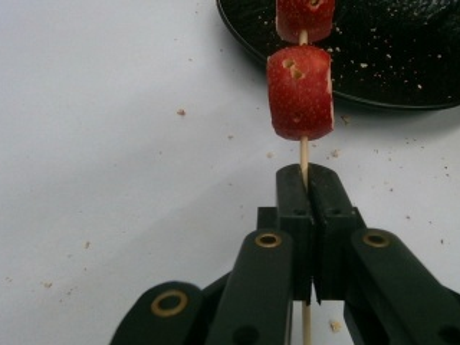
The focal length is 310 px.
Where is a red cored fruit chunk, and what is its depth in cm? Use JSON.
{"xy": [299, 95], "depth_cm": 8.8}
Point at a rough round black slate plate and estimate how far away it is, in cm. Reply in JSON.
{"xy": [411, 63], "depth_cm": 21.9}
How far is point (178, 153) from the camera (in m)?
0.161
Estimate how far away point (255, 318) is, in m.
0.050
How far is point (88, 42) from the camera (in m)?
0.199
